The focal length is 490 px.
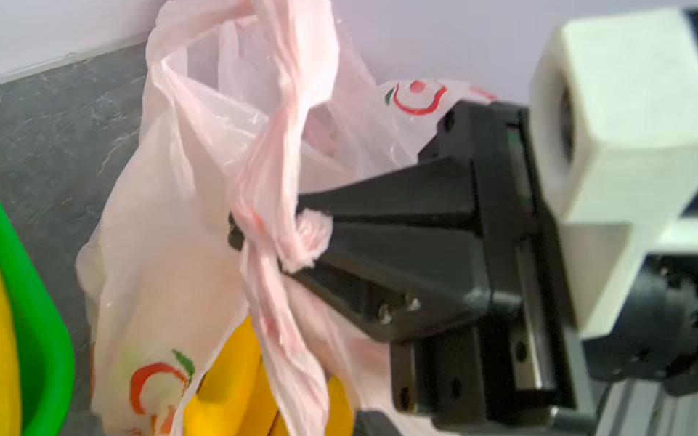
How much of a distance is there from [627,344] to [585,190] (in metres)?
0.093

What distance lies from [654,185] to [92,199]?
50.2cm

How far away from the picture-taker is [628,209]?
0.114 m

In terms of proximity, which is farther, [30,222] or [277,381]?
[30,222]

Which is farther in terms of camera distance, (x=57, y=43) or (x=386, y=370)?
(x=57, y=43)

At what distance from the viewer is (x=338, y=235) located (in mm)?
155

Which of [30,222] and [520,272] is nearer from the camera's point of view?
[520,272]

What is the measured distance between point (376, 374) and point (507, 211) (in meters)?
0.078

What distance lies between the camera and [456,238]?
161 mm

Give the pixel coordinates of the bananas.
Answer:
[232, 400]

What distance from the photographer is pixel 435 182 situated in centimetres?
17.1

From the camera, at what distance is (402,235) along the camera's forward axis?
0.520 ft

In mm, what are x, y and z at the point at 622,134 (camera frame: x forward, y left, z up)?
(99, -45, 14)

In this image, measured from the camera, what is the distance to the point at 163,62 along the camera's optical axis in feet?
0.562

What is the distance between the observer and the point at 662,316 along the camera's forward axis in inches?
7.14

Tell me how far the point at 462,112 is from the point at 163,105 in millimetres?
113

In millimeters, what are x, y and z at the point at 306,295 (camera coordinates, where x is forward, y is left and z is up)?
(185, 17, -26)

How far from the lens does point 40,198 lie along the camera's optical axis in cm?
45.6
